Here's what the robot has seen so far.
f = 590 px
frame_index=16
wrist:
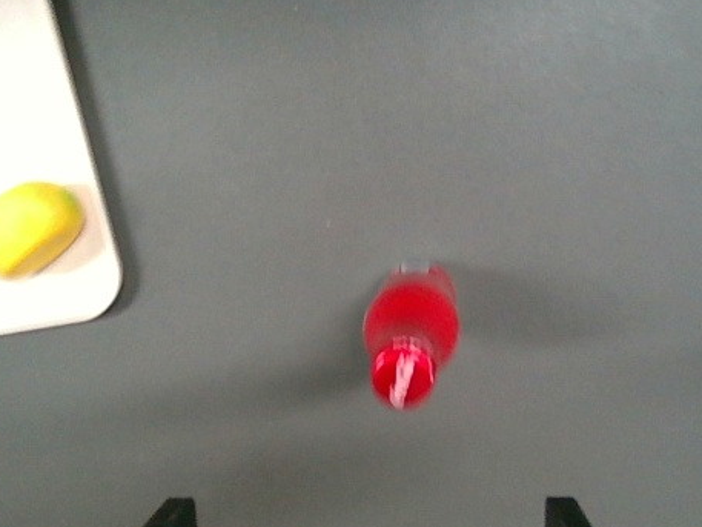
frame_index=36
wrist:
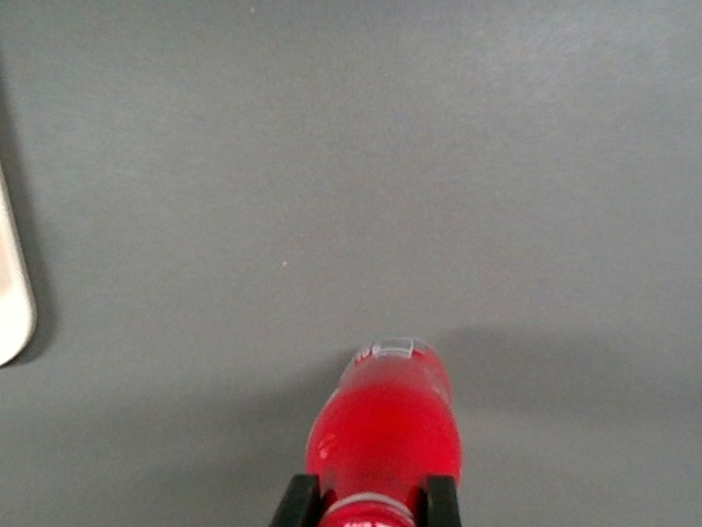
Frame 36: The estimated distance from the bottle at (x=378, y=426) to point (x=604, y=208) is 247mm.
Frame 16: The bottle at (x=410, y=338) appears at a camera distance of 258mm.
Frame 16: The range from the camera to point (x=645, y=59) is 375mm.
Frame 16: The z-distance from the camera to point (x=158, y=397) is 444mm.
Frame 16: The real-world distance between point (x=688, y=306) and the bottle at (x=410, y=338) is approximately 248mm.
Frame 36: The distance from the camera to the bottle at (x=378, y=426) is 170mm.
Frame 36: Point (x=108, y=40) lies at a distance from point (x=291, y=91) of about 109mm.
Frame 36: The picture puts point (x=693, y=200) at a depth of 347mm.
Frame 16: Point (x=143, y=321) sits 437mm from the camera.
